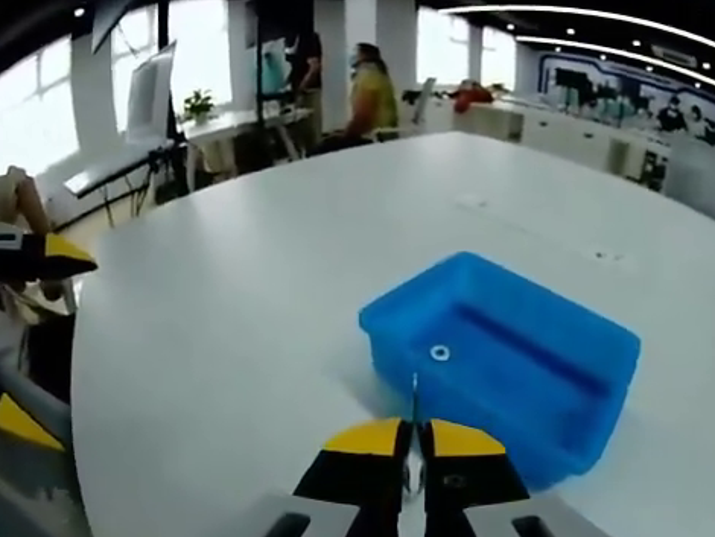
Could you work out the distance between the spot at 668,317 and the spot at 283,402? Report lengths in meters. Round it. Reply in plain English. The real-world distance between the spot at 668,317 and the spot at 283,402 is approximately 0.39 meters.
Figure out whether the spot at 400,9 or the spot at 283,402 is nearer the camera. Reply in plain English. Out of the spot at 283,402 and the spot at 400,9, closest to the camera is the spot at 283,402.
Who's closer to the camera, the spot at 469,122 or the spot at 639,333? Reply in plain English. Of the two, the spot at 469,122 and the spot at 639,333, the one nearest the camera is the spot at 639,333.
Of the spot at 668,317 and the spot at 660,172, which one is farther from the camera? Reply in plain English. Out of the spot at 660,172 and the spot at 668,317, the one further from the camera is the spot at 660,172.
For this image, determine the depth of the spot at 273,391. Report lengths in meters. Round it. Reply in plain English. The camera is separated from the spot at 273,391 by 0.22 meters.
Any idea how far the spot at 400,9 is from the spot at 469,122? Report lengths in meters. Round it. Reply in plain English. distance from the spot at 400,9 to the spot at 469,122 is roughly 2.06 meters
